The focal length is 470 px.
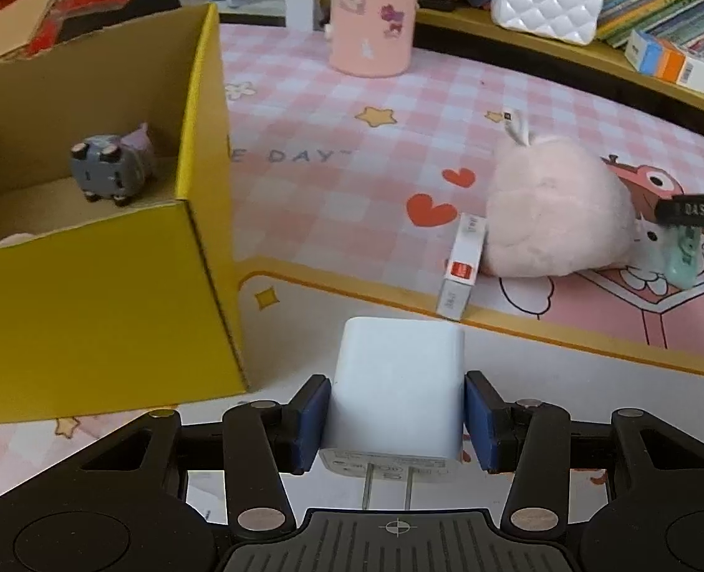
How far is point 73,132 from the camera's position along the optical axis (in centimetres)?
29.0

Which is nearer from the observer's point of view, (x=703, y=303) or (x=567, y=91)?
(x=703, y=303)

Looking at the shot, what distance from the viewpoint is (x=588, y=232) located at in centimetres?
20.9

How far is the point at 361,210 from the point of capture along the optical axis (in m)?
0.299

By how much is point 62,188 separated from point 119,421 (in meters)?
0.213

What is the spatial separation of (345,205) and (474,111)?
181 millimetres

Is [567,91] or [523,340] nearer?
[523,340]

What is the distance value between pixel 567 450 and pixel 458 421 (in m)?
0.050

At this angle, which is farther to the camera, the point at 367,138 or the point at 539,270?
the point at 367,138

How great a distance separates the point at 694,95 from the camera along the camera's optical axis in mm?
405

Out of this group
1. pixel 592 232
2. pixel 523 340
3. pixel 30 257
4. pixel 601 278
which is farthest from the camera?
pixel 601 278

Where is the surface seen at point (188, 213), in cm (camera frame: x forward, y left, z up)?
(12.7, 4.7, 2.0)

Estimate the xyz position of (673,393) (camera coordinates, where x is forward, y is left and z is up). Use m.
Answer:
(0.212, -0.179, -0.063)

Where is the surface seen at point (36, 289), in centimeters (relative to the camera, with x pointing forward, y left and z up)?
(13.0, 10.6, -0.2)

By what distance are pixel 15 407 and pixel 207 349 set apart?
0.116 m

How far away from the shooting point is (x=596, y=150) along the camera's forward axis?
36.5 cm

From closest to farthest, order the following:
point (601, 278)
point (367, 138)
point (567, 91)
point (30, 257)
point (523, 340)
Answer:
point (30, 257) → point (523, 340) → point (601, 278) → point (367, 138) → point (567, 91)

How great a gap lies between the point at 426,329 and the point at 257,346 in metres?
0.113

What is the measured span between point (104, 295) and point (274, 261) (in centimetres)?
13.4

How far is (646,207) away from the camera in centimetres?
31.7

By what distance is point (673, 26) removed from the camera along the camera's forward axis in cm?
40.7

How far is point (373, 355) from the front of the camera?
0.463ft

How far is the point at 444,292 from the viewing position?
0.757ft
